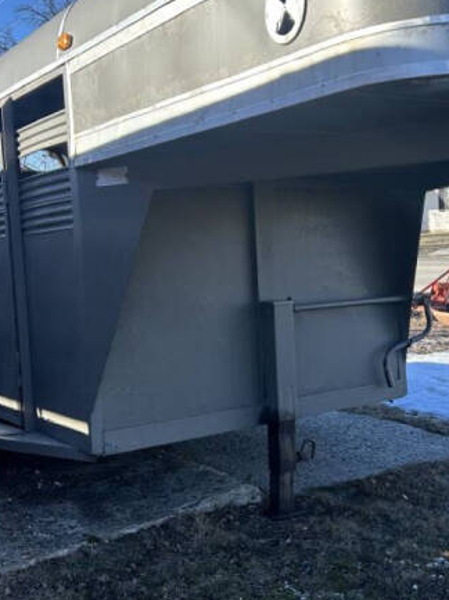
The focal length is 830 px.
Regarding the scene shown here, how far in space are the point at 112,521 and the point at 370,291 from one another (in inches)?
78.6

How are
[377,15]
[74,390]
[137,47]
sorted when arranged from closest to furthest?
[377,15] → [137,47] → [74,390]

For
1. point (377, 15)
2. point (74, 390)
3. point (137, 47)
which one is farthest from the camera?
point (74, 390)

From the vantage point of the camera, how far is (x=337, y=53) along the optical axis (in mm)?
2577

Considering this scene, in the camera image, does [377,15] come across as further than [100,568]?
No

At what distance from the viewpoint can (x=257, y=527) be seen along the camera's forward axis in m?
4.57

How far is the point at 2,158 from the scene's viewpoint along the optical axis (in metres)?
4.91

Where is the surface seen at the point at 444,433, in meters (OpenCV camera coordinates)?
(1.71, 1.03, 6.37)

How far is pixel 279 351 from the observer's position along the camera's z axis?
4492mm

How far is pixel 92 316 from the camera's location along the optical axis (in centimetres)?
416

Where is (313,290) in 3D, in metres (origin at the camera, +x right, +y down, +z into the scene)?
(0.51, -0.06, 4.75)

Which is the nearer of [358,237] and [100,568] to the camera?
[100,568]

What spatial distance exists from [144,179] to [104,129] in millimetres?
296

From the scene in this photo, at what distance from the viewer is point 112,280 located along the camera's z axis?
161 inches

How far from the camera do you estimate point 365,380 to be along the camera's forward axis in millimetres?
4988

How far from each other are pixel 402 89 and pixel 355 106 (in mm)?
304

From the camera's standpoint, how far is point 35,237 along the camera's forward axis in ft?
15.1

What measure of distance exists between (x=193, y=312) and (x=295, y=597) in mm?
1522

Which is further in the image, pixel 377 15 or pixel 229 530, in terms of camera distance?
pixel 229 530

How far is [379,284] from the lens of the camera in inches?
198

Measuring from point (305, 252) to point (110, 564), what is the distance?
6.42 ft

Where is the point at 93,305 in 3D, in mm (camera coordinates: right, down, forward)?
(-642, 26, 4146)

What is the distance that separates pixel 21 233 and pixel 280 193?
1484 mm
